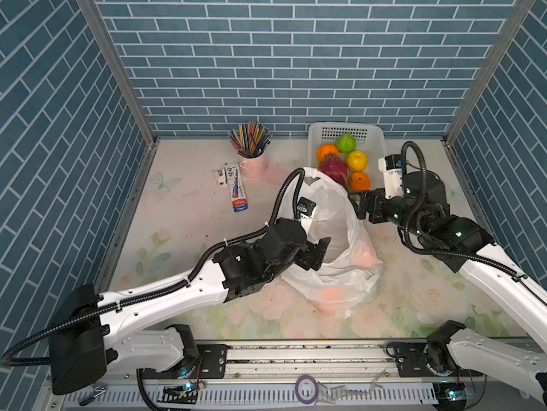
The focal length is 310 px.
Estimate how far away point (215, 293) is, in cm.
49.6
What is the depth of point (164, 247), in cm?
94.6
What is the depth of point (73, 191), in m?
0.820
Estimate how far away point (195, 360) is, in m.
0.664
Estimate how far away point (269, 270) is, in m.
0.576
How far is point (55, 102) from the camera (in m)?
0.758
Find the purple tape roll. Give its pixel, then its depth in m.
(302, 377), 0.739 m
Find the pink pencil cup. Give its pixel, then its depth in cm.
(254, 168), 105.0 cm
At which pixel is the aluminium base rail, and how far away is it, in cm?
(344, 381), 72.9 cm
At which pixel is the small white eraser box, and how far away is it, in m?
(220, 178), 1.080 m
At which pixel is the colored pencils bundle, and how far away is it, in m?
(249, 139), 1.055 m
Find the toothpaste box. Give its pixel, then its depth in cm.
(235, 183), 107.9 cm
